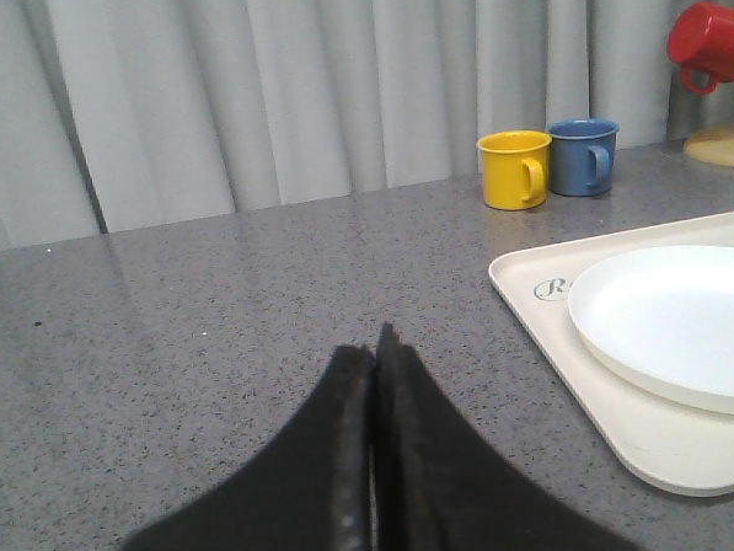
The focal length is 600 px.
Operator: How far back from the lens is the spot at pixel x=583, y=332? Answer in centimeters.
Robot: Roughly 38.7 cm.
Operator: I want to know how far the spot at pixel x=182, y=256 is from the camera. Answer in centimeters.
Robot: The depth is 64.6 cm.
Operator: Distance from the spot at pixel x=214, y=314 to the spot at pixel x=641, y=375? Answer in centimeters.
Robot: About 33.7 cm.
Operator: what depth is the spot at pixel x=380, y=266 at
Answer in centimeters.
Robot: I'd estimate 56.3 cm.
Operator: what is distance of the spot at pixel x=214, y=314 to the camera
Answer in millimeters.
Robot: 522 mm.
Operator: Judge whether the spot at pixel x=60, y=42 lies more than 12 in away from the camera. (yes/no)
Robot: Yes
